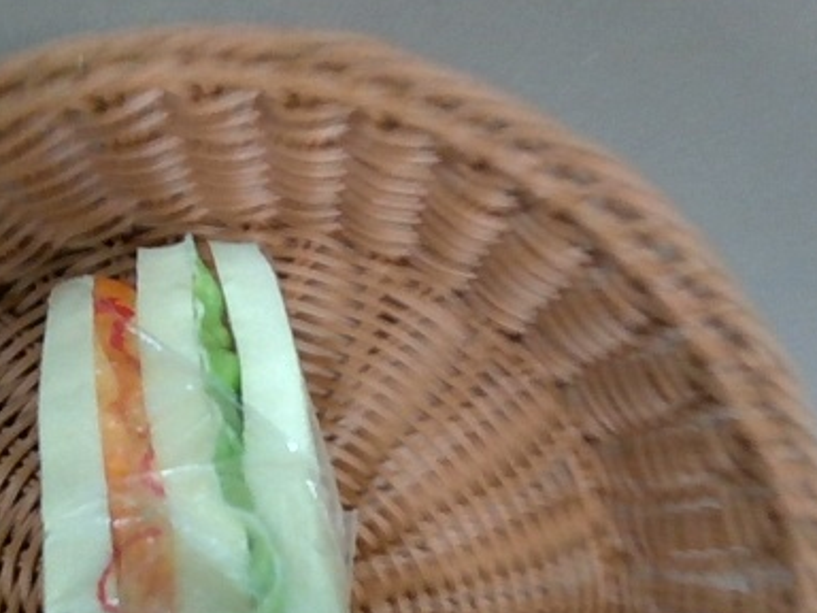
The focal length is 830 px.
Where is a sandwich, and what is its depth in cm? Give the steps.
Position in the image: (196, 562)
Edge pixels: (43, 563), (350, 555)
Size in the image = sqrt((350 - 43)^2 + (563 - 555)^2) = 307 px
Physical size ≈ 4.6 cm
Distance from the camera = focal length * physical size / size in the image = 830 * 4.6 / 307 = 12.4 cm
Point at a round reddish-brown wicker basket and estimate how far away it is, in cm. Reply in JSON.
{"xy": [571, 496], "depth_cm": 22.3}
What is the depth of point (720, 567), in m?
0.21
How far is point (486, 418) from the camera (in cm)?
22.0
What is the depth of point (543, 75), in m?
0.23
